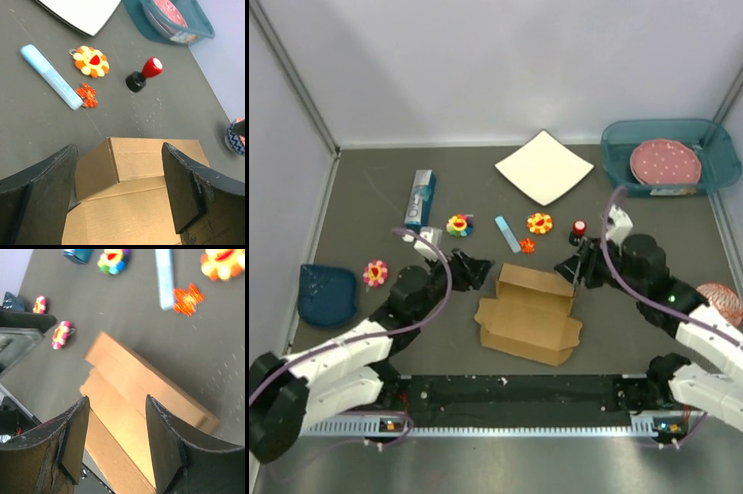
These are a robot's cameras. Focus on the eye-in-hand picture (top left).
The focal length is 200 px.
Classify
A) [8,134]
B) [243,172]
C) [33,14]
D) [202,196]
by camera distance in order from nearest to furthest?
[202,196]
[8,134]
[33,14]
[243,172]

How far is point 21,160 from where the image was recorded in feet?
0.782

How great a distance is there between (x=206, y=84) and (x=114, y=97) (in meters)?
0.436

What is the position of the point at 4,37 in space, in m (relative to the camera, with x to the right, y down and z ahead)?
(-0.177, -0.129, 0.293)

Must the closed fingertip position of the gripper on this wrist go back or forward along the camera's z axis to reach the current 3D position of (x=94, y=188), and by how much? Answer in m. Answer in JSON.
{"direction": "forward", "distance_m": 0.082}

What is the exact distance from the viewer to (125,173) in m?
0.209

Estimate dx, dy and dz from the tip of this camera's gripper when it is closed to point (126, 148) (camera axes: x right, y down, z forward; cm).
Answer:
(0.7, 1.0, 7.5)

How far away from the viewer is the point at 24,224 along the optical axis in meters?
0.069

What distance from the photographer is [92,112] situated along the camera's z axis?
335mm

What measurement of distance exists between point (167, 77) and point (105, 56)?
0.718 feet

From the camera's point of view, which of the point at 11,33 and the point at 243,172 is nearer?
the point at 11,33

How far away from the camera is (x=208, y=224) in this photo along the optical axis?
0.072 meters

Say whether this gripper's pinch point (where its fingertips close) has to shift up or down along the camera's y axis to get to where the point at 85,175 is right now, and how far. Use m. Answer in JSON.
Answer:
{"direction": "down", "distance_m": 0.047}

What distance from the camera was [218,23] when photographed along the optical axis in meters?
0.699

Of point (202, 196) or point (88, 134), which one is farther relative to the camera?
point (88, 134)

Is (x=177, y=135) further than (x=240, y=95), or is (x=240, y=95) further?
(x=240, y=95)

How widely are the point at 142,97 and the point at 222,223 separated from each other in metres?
0.383

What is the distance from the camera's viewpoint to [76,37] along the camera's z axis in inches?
15.27

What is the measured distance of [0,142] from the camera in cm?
23.2

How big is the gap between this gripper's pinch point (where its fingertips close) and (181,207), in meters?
0.062

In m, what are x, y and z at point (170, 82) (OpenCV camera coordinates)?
(0.128, -0.109, 0.540)

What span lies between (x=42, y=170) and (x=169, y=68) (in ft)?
1.753

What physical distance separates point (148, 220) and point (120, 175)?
154 mm

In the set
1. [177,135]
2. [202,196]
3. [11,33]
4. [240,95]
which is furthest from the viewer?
[240,95]

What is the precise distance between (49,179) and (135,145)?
151 mm

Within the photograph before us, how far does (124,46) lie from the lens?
1.570ft

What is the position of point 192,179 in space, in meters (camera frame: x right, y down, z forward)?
(0.031, 0.025, 0.088)
